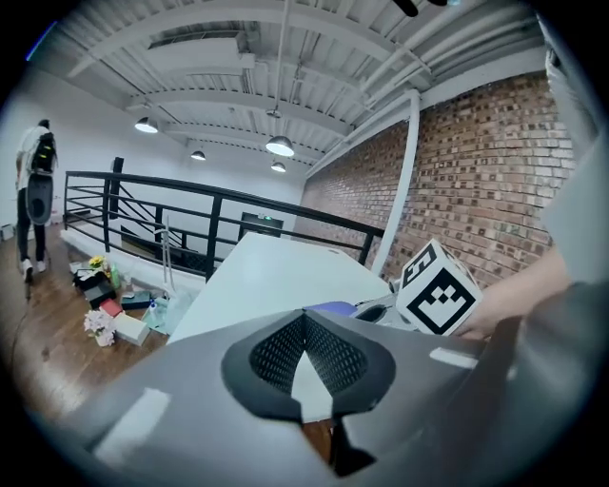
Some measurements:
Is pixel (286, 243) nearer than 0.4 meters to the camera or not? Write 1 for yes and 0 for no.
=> 0
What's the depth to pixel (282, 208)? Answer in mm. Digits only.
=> 1123
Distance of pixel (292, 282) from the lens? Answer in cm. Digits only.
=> 38.7
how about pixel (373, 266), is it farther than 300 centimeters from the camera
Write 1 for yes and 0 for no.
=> 0
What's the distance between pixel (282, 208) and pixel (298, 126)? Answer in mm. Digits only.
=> 3374
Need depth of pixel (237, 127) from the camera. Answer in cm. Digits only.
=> 353.9
